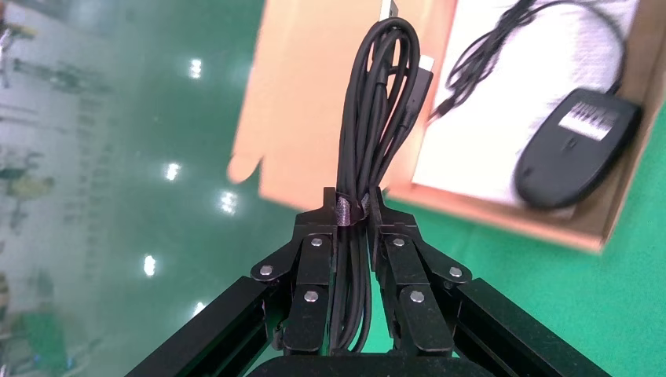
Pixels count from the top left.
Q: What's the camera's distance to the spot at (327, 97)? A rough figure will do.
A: 37 cm
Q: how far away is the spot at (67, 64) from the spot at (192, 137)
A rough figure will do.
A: 62 cm
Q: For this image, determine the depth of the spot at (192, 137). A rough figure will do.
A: 59 cm
